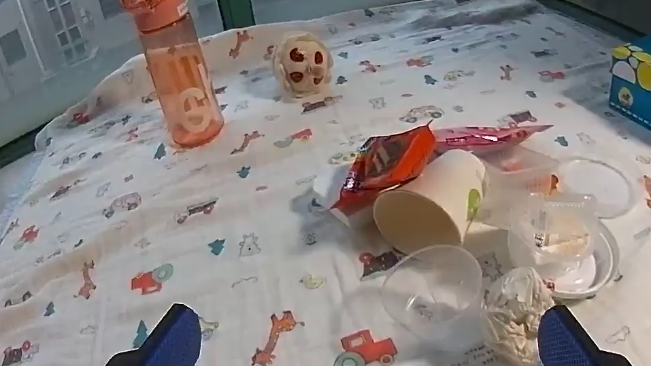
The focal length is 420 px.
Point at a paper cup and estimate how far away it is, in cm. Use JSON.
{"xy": [432, 209], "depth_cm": 29.7}
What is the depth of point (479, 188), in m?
0.331
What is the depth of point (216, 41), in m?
0.641
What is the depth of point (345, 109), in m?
0.529
